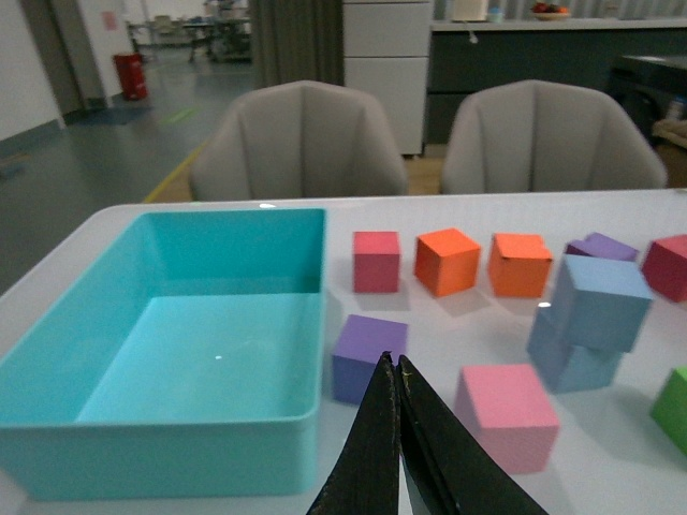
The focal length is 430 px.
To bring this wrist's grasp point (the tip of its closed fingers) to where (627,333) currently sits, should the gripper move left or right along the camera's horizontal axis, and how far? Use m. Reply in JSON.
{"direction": "right", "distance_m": 0.233}

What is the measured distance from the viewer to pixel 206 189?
938 millimetres

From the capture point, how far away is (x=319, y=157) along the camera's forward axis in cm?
100.8

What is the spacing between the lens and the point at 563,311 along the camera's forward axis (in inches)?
15.09

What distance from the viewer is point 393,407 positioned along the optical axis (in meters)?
0.080

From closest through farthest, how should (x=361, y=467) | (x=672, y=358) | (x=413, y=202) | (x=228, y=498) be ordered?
1. (x=361, y=467)
2. (x=228, y=498)
3. (x=672, y=358)
4. (x=413, y=202)

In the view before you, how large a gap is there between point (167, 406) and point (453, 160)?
763mm

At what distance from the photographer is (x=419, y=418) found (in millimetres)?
76

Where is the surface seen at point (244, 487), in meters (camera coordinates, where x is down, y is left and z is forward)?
(0.167, 0.074, 0.318)

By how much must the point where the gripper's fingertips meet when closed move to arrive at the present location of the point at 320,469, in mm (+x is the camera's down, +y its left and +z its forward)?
(147, 27, 247)

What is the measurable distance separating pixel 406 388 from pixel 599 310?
13.37 inches

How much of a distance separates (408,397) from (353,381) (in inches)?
12.20

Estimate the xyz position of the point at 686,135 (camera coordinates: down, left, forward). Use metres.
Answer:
(-0.475, -1.274, 1.575)

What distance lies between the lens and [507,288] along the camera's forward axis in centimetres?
53.1

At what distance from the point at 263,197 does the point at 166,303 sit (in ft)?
1.747

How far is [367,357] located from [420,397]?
0.291 metres

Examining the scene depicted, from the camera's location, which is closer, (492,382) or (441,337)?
(492,382)

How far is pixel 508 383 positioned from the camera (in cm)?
34.0

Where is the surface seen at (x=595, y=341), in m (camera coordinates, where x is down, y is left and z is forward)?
(0.068, -0.221, 0.373)

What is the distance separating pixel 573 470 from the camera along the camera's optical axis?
1.124 ft

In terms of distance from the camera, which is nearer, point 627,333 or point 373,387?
point 373,387

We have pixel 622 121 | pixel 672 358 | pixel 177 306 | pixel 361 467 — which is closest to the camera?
pixel 361 467

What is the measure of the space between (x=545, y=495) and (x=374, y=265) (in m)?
0.296

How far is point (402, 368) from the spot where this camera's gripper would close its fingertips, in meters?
0.010

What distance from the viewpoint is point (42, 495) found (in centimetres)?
31.9

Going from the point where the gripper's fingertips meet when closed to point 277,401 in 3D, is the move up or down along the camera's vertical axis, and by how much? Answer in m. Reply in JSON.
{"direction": "down", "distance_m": 0.110}

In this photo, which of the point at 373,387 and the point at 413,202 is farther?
the point at 413,202
